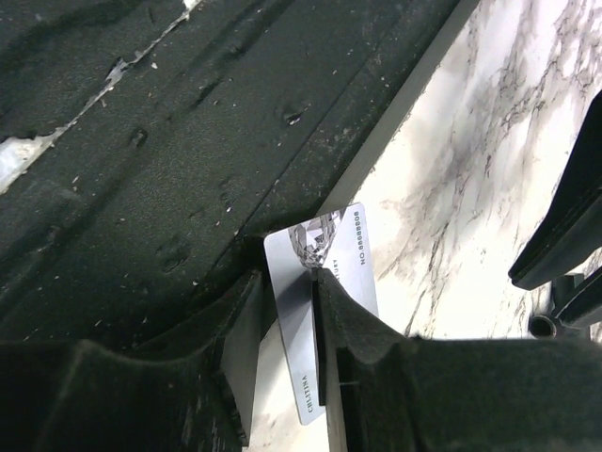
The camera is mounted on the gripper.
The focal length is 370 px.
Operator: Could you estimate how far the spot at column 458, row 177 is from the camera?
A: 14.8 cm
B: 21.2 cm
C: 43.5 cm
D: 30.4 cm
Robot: B
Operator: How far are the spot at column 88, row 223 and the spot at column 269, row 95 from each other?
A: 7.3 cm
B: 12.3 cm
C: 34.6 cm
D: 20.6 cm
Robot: A
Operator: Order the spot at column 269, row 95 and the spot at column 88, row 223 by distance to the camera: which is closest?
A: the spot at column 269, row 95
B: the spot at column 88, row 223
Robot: B
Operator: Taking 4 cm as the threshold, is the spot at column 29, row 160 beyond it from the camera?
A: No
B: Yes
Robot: B
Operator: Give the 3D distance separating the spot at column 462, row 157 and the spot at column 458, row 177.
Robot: 1.2 cm.
